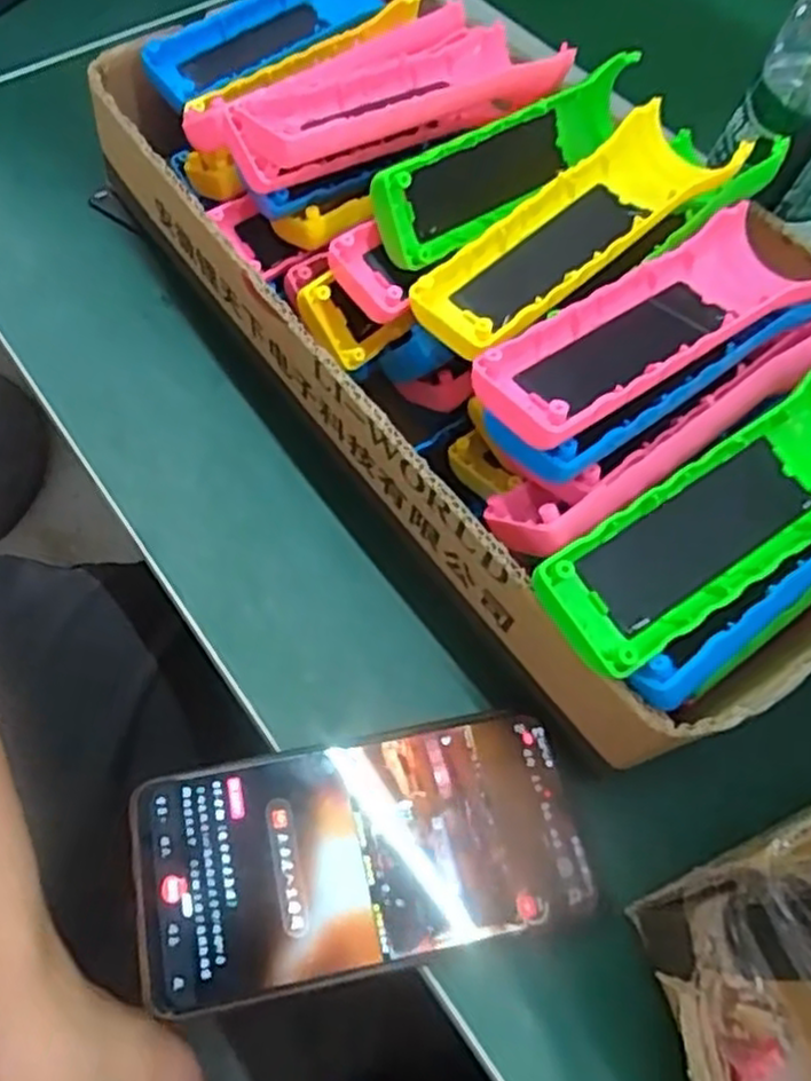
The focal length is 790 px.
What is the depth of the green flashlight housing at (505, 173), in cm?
34.7
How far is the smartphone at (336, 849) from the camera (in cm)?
28.9
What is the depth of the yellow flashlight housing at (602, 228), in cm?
32.6
